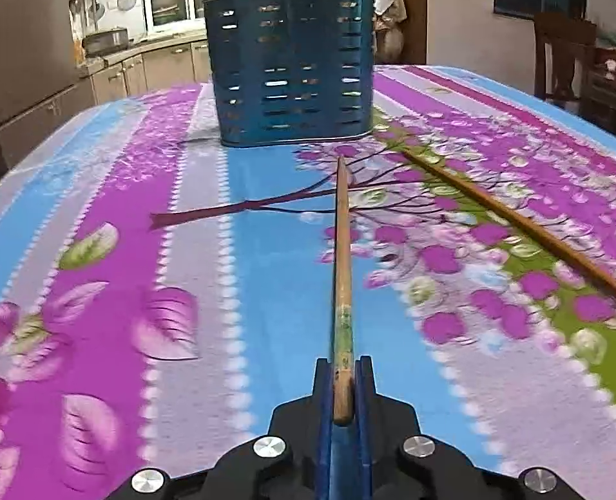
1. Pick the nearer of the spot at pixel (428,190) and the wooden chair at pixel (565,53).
spot at pixel (428,190)
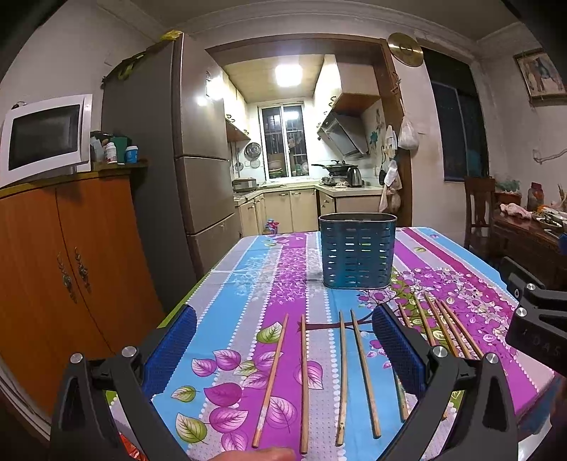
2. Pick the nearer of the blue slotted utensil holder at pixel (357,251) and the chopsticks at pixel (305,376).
chopsticks
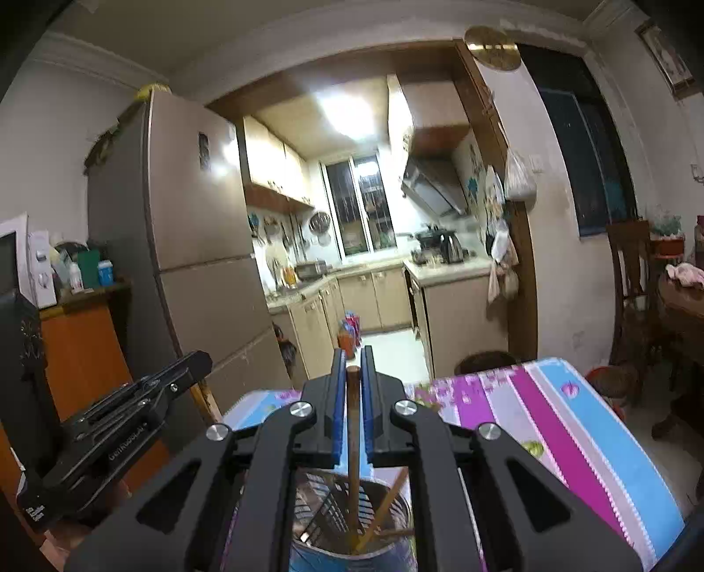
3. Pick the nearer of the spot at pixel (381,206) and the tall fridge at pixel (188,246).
tall fridge at pixel (188,246)
